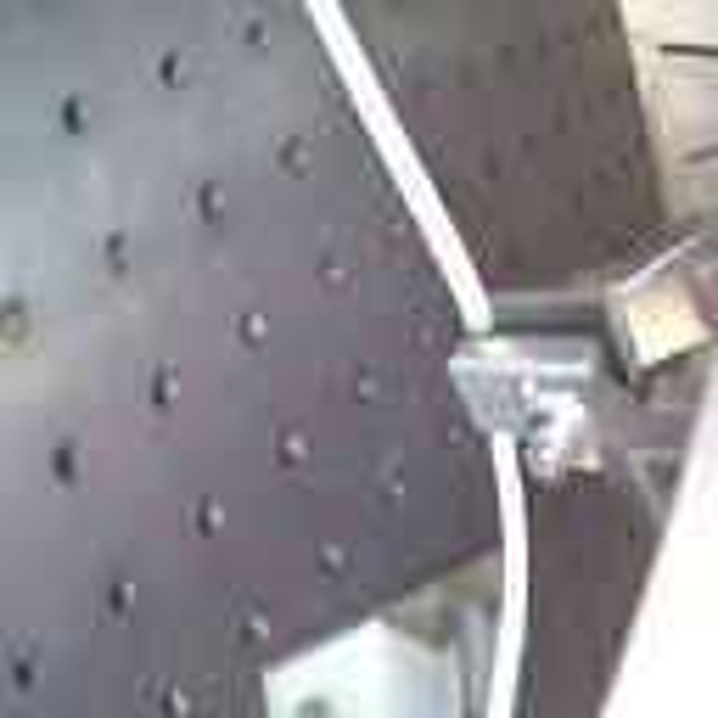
Identify whichever of the spot at (86,367) and the spot at (244,260) lies farther from the camera.
=> the spot at (244,260)
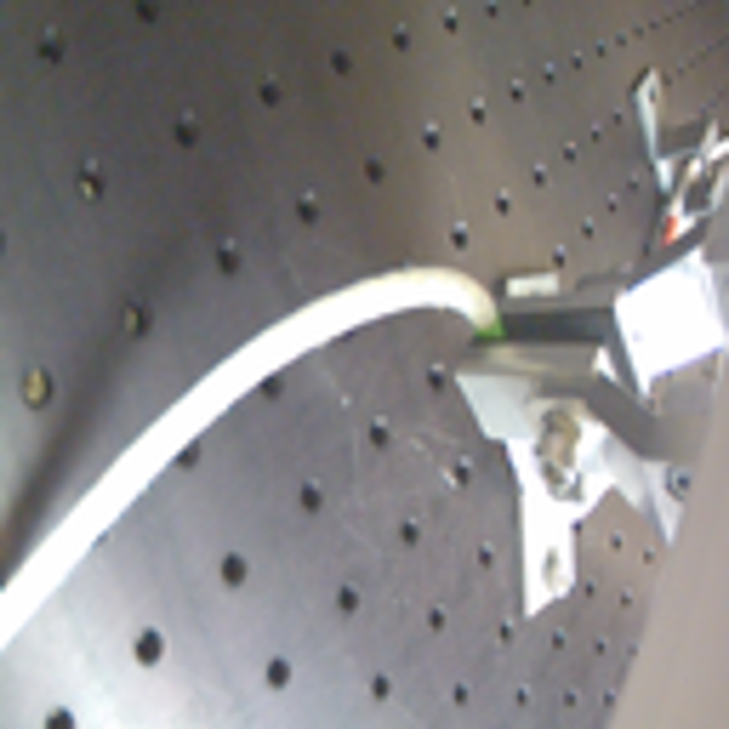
Identify whichever of the spot at (150,139) and the spot at (589,600) lies farther from the camera.
=> the spot at (589,600)
